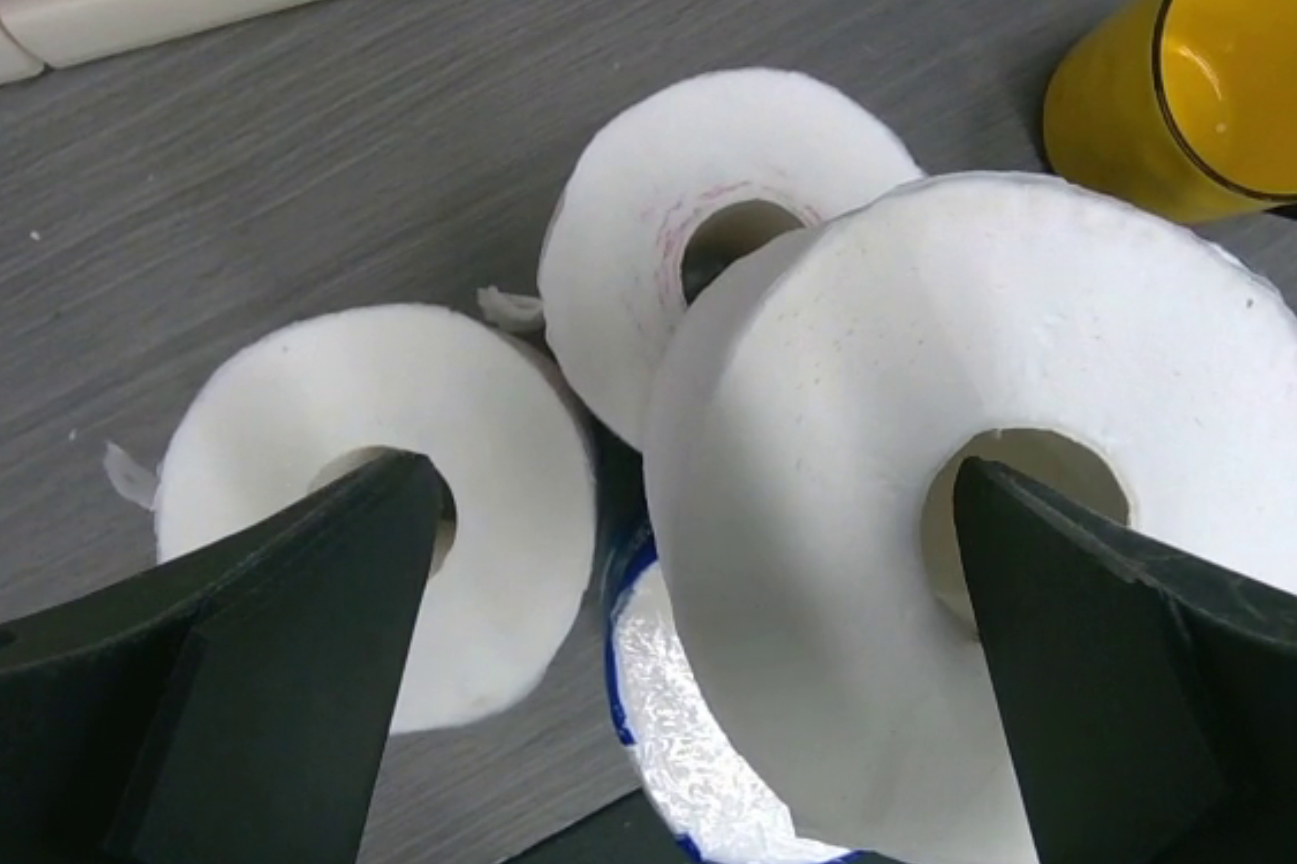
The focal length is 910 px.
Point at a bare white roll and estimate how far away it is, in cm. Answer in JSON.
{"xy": [980, 305], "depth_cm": 13.4}
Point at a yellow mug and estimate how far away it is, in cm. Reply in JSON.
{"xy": [1247, 91], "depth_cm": 34.5}
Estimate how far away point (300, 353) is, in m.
0.221
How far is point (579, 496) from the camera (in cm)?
23.0
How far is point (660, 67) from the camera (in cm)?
34.4
